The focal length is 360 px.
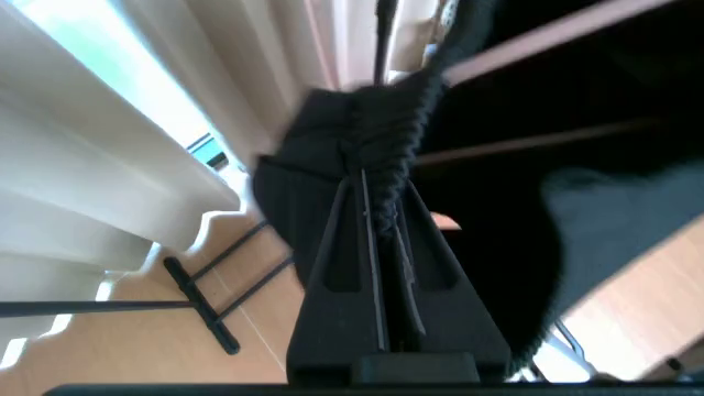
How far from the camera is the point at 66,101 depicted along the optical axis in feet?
1.990

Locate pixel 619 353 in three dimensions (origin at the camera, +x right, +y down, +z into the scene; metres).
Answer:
(0.870, 0.496, 1.135)

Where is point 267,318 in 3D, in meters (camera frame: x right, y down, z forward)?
(-0.270, 0.398, 1.193)

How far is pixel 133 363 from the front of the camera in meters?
1.177

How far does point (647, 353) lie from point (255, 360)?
1257mm

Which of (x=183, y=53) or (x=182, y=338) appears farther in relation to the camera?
(x=182, y=338)

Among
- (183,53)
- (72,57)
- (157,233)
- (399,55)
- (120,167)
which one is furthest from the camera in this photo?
(399,55)

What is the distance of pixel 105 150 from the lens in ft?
2.544

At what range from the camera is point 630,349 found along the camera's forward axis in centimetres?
113.7

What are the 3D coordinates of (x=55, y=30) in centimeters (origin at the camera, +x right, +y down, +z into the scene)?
(-41.0, -23.6, 49.5)

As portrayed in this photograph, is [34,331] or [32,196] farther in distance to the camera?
[34,331]

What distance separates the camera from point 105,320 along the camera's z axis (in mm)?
1223

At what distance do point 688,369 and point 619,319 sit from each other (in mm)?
1026

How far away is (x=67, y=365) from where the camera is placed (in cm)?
118.7

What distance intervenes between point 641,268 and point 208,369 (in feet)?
4.880

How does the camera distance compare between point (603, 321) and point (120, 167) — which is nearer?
point (120, 167)

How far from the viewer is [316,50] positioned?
0.935 m

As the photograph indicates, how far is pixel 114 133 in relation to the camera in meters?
0.726

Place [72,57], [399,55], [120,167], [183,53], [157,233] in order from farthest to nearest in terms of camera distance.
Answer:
[399,55] > [157,233] > [120,167] > [183,53] > [72,57]

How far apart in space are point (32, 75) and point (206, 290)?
0.859m

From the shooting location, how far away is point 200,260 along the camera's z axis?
1258mm

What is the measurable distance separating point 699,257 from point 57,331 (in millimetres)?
2213

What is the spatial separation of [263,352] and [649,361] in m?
1.233
